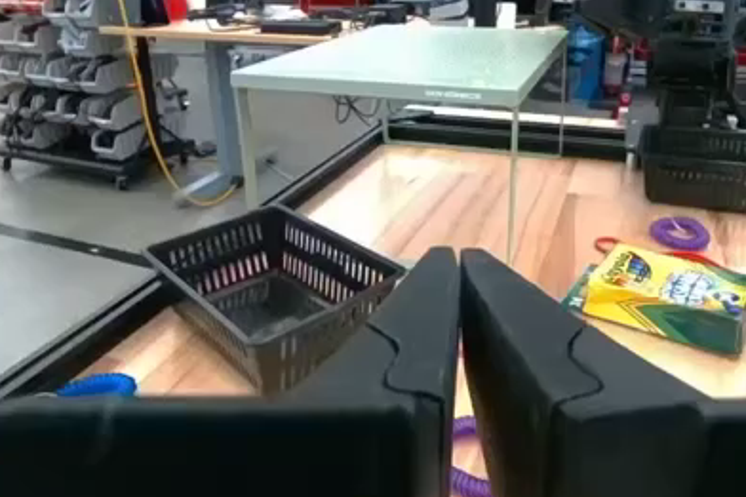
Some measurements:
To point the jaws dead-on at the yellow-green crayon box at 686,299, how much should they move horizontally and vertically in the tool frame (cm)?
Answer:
17.3 centimeters right, 15.9 centimeters down.
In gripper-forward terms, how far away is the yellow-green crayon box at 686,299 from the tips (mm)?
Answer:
253 millimeters.
